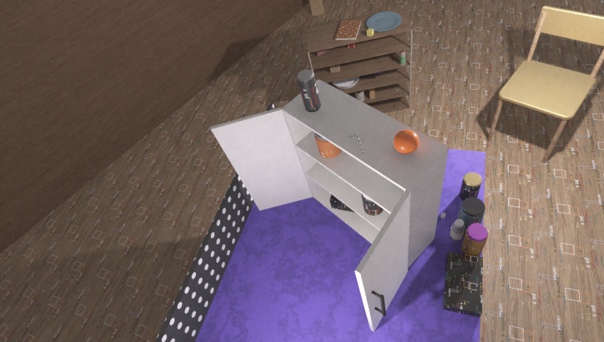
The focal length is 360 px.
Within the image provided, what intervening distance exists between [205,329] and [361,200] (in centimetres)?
76.4

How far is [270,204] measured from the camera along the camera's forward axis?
1.611m

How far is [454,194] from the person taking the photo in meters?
1.481

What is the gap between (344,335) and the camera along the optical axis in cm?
125.6

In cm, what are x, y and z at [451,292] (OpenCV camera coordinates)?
(50.2, 40.9, 122.0)

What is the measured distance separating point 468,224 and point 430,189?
0.381 m

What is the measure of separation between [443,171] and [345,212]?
1.860 feet

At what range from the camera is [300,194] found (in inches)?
62.73

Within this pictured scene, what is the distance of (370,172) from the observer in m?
1.190

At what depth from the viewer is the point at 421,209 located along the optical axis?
3.540 ft

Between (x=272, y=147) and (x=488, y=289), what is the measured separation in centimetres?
163.5

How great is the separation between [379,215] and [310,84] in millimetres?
530

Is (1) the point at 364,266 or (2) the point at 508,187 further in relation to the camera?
(2) the point at 508,187

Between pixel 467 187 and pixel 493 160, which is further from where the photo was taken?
pixel 493 160

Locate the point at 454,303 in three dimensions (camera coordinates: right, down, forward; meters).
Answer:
(0.503, 0.437, 1.199)

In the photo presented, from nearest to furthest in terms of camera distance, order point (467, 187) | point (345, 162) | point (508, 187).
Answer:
point (345, 162) < point (467, 187) < point (508, 187)

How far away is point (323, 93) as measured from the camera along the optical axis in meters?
1.201

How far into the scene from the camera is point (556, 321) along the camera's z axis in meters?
1.955

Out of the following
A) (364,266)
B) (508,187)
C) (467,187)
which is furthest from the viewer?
(508,187)

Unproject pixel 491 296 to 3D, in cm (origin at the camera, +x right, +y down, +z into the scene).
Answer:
(109.3, 72.6, 209.6)

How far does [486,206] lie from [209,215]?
6.630 ft

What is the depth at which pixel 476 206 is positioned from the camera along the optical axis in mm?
1271

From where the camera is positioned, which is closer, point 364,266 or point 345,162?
point 364,266
